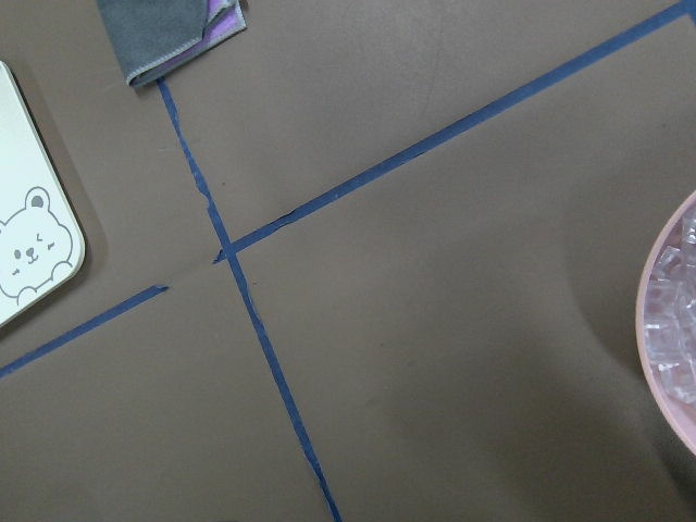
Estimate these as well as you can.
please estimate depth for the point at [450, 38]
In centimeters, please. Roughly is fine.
Maybe 40 cm.
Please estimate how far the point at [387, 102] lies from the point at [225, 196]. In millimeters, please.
roughly 167 mm
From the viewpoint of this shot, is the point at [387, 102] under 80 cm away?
yes
